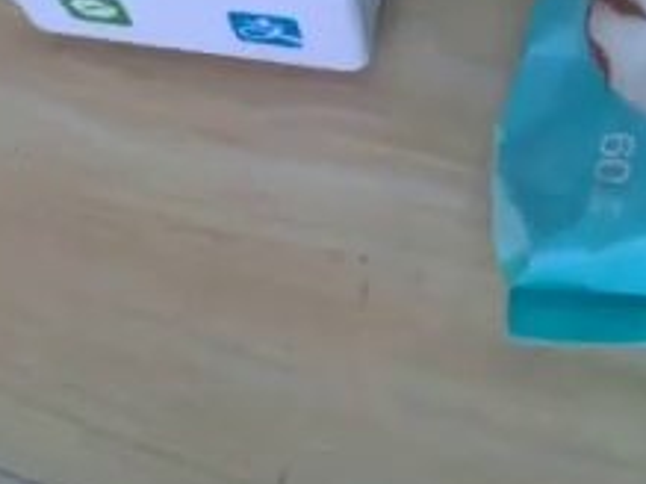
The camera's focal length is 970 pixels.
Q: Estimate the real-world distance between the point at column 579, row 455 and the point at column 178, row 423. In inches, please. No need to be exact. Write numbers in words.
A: Four inches
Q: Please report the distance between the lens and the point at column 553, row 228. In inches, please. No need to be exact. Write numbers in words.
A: Eight inches
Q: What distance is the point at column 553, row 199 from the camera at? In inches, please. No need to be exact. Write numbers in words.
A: Eight inches
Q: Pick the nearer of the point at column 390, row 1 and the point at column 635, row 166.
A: The point at column 635, row 166
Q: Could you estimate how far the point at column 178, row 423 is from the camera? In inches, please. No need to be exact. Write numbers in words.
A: Ten inches
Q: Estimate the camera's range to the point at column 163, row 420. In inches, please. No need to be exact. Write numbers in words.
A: Ten inches
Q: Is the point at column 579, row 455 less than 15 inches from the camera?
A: Yes
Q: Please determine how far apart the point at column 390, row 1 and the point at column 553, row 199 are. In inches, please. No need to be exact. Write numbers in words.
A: Four inches
